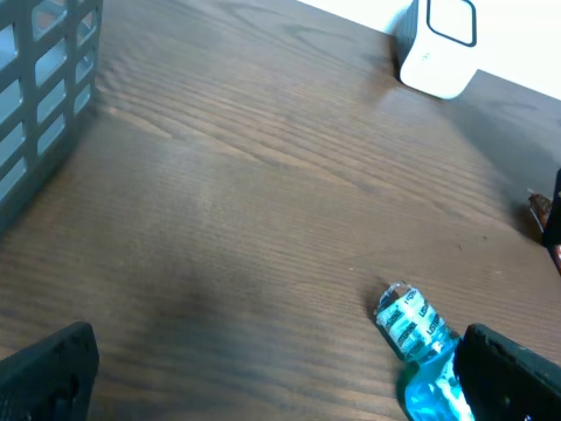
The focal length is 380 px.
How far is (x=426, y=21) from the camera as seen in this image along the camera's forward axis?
428mm

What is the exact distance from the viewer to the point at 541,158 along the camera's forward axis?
0.48m

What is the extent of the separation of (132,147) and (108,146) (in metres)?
0.02

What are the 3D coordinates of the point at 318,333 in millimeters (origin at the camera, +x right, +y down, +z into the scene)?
(23, 76, 234)

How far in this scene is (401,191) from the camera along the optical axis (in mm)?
346

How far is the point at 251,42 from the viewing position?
40.7 centimetres

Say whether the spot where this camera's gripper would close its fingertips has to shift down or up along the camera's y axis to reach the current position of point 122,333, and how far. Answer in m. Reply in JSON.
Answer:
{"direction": "down", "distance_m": 0.030}

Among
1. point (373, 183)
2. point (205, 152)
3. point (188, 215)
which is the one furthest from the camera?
point (373, 183)

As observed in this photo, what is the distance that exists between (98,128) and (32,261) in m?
0.11

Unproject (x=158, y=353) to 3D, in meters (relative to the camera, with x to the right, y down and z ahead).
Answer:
(-0.064, 0.074, 0.195)

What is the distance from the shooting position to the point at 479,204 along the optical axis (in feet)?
1.23

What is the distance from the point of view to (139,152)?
26.9 cm

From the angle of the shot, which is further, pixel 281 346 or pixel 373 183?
pixel 373 183

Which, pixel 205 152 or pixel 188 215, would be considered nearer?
pixel 188 215

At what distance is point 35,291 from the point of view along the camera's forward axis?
7.55 inches

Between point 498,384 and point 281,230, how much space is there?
198mm

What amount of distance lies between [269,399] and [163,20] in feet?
1.17

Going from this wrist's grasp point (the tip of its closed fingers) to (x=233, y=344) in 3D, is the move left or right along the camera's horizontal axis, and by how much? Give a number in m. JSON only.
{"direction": "left", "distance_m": 0.024}

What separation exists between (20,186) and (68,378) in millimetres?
148

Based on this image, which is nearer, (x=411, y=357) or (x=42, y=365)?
(x=42, y=365)

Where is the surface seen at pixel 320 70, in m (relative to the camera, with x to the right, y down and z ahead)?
(0.044, -0.154, 0.420)

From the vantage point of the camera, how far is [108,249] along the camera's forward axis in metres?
0.22

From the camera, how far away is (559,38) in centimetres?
53.0

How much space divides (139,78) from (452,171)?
313 mm

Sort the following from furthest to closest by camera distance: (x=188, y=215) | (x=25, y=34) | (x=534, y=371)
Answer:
(x=188, y=215)
(x=25, y=34)
(x=534, y=371)

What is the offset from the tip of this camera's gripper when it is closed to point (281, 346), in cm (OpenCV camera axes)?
(0.3, 4.5, 12.5)

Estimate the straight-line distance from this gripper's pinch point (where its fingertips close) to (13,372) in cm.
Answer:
5.4
